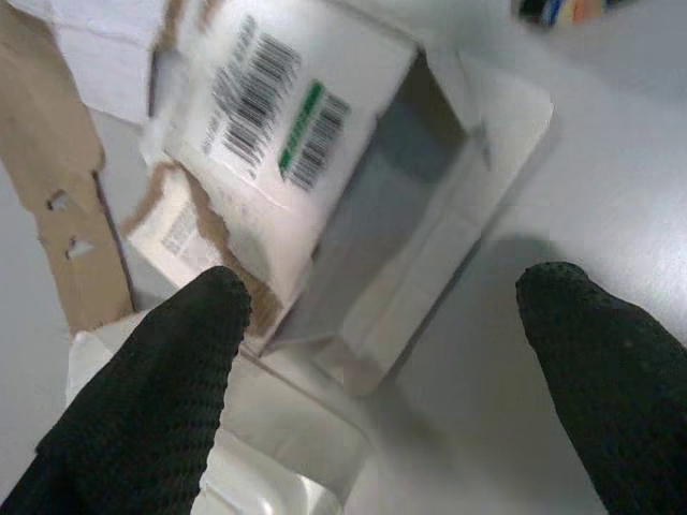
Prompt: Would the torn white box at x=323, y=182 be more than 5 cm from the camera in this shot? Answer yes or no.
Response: Yes

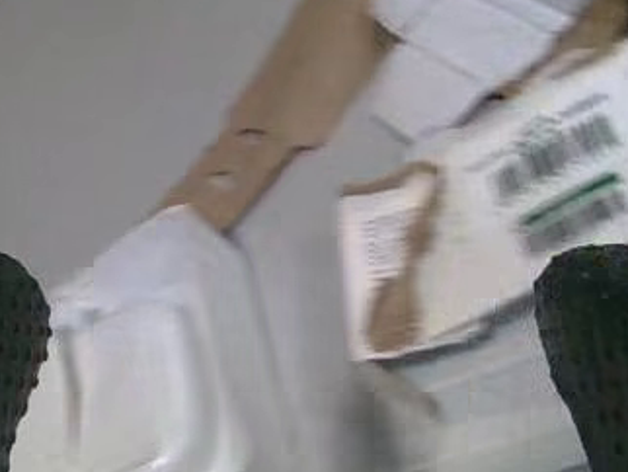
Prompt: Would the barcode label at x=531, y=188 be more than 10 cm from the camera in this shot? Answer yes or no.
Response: Yes

